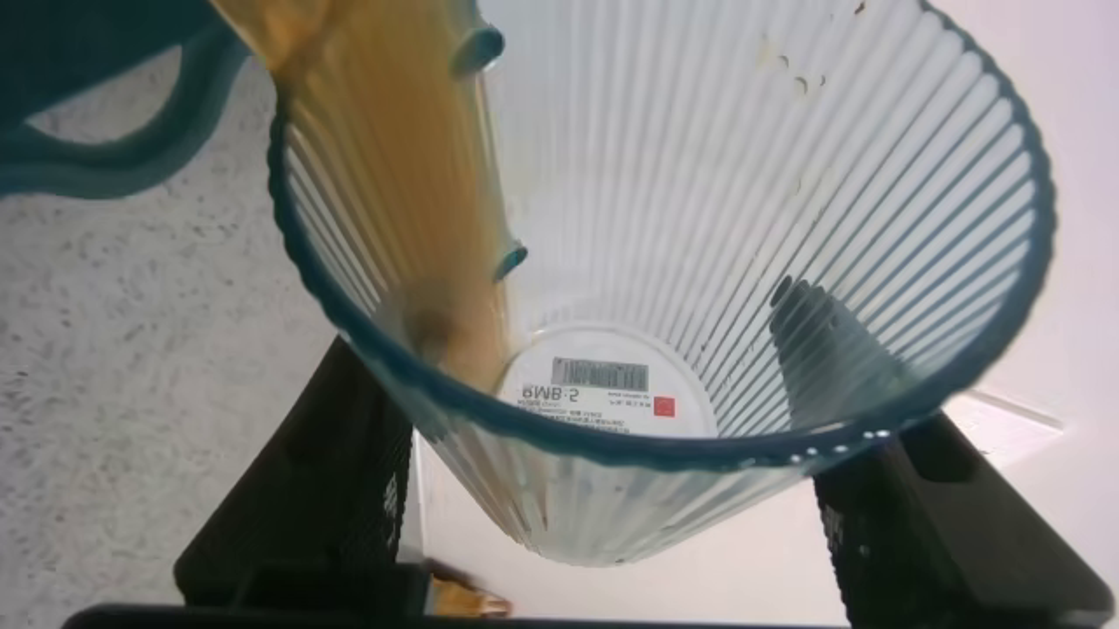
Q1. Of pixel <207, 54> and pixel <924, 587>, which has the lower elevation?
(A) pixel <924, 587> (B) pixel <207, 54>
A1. (B) pixel <207, 54>

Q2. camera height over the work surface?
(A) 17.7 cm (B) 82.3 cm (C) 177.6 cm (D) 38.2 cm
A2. (A) 17.7 cm

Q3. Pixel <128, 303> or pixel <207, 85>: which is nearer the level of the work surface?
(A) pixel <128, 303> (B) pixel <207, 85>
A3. (A) pixel <128, 303>

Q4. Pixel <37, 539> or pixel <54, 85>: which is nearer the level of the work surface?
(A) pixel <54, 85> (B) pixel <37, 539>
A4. (B) pixel <37, 539>

